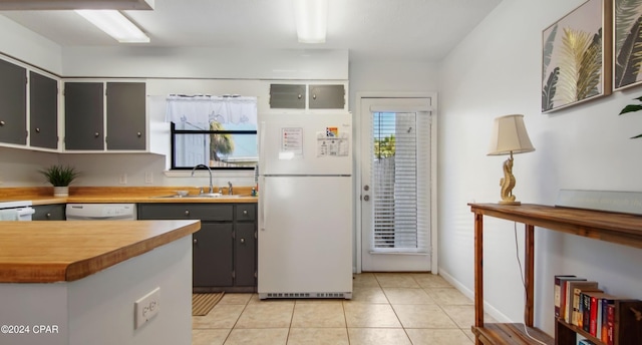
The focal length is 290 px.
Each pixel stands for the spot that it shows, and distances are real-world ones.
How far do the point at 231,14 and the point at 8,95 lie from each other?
2.13m

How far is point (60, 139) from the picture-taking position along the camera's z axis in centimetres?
311

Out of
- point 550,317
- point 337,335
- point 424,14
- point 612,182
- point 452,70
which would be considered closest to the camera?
point 612,182

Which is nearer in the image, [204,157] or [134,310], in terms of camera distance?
[134,310]

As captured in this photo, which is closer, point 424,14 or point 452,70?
point 424,14

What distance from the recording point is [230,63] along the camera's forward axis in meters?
3.18

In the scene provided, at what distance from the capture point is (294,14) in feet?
8.15

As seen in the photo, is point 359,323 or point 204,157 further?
point 204,157

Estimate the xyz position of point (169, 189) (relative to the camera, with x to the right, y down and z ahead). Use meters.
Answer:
(-1.75, 0.19, 3.38)

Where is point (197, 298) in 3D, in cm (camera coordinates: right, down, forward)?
(-117, 119, 276)

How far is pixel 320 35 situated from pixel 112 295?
2580mm

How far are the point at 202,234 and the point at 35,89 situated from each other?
7.05 feet

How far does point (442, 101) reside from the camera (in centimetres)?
343

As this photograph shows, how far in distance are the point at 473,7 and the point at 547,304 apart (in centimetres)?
224

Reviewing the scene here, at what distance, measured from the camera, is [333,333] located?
216 cm

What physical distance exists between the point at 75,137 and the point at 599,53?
4.34m

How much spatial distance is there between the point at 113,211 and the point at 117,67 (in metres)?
1.54

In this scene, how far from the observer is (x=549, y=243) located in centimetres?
180

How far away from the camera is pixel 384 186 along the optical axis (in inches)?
140

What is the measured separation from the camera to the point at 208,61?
3174 millimetres

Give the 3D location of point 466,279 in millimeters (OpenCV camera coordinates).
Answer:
(1423, 1042, 2861)

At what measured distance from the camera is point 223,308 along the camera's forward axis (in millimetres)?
2582

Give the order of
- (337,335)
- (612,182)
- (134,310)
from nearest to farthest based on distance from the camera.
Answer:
(134,310) → (612,182) → (337,335)
